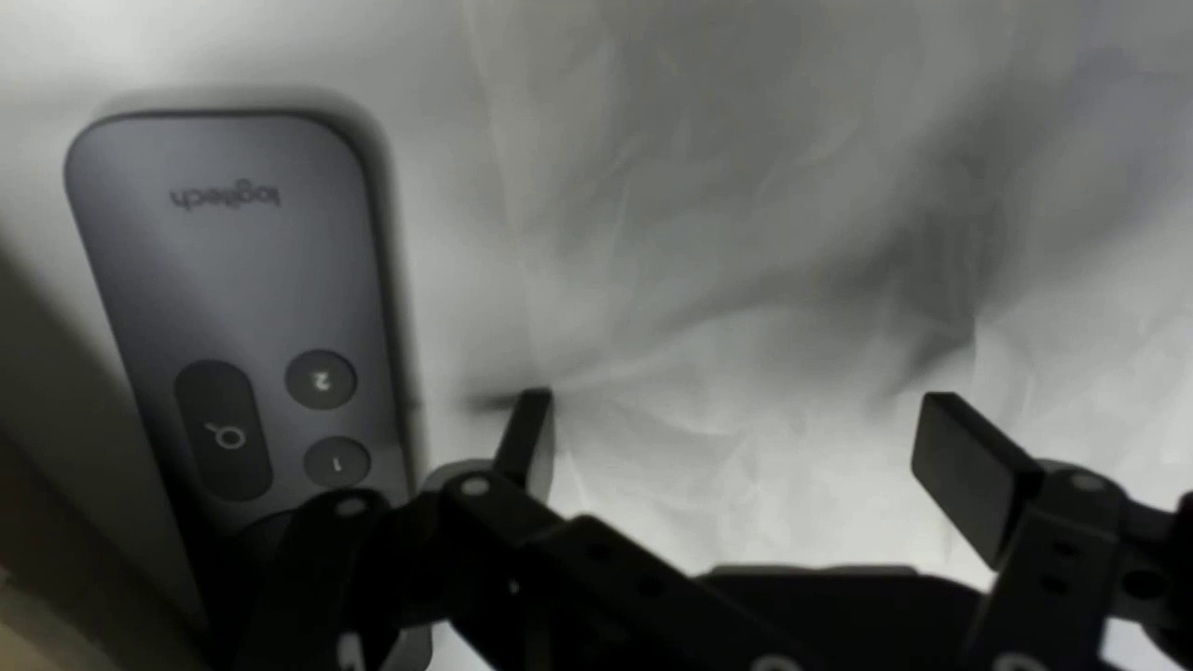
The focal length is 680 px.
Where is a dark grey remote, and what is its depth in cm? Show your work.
Pixel: (243, 280)
Opposite edges: (136, 399), (392, 326)
Size in pixels = sqrt((392 - 136)**2 + (399 - 326)**2) = 266 px
Real size ~ 4.8 cm
Distance = focal length * real size / size in pixels = 680 * 4.8 / 266 = 12.3 cm
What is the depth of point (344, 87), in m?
0.119
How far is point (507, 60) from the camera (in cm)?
12.3
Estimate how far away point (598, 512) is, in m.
0.173
